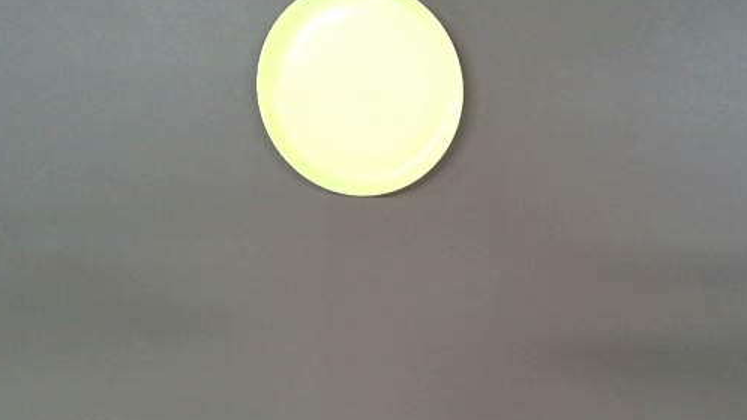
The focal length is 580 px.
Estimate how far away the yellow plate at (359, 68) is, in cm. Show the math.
True size ≈ 18.6 cm
Edges: (257, 88), (462, 88)
Apparent size = 462 - 257 = 205 px
Distance from the camera = focal length × true size / apparent size = 580 × 18.6 / 205 = 52.6 cm
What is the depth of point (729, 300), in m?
0.587
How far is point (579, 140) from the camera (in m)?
0.546
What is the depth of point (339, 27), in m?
0.515
